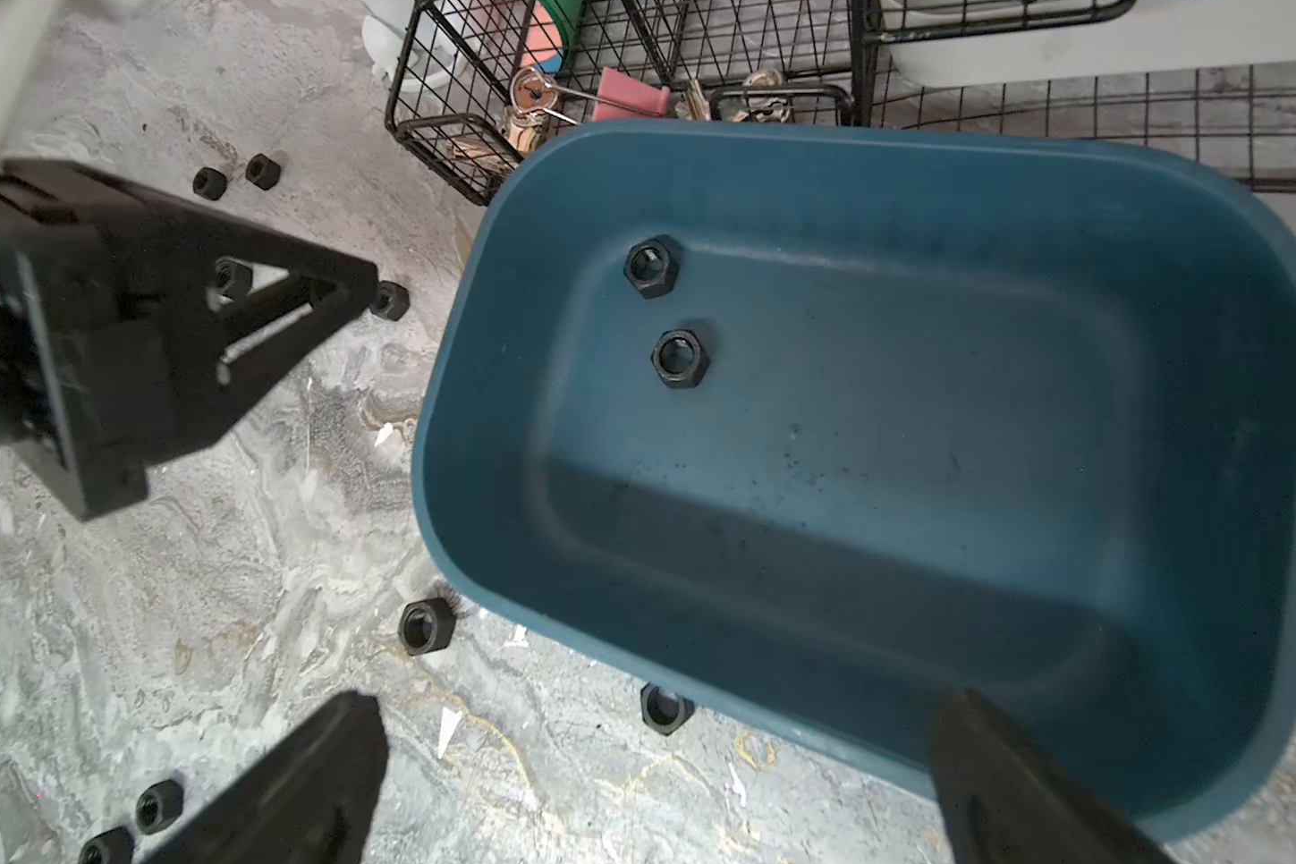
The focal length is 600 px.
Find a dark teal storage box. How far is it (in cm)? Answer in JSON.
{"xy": [984, 474], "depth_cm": 21.4}
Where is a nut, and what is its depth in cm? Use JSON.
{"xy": [650, 266], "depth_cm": 27.1}
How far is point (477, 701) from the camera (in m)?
0.26
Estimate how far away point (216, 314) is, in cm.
14.3
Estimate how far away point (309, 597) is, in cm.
29.8
